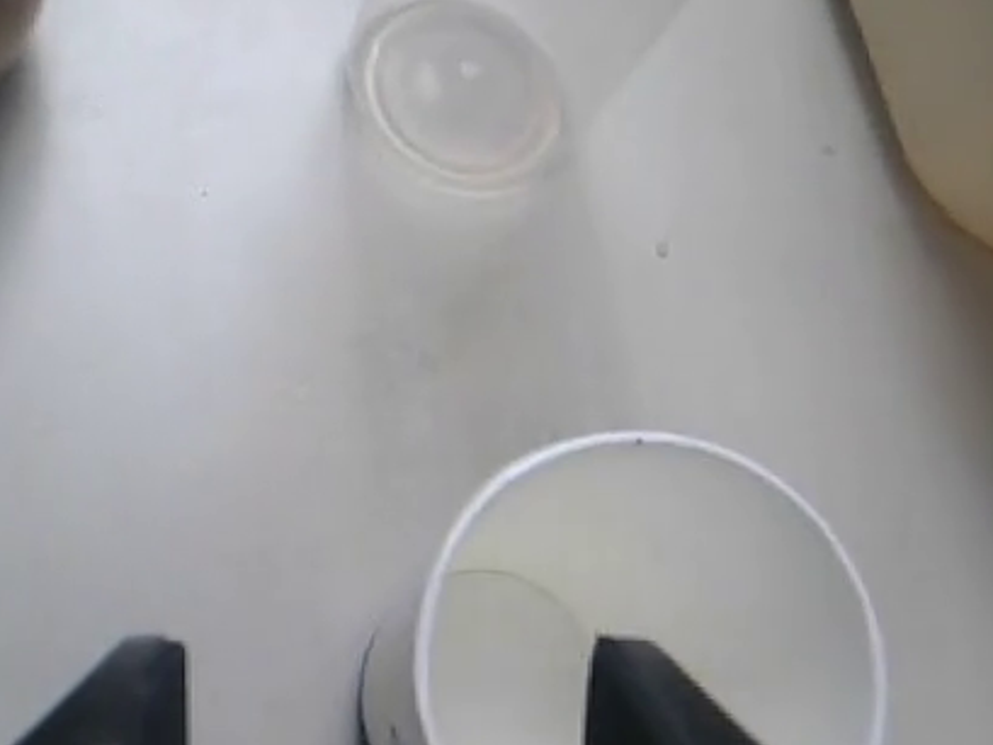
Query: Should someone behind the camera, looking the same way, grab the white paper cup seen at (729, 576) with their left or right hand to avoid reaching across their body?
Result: right
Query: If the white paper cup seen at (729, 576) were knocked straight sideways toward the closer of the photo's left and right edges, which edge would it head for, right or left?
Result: right
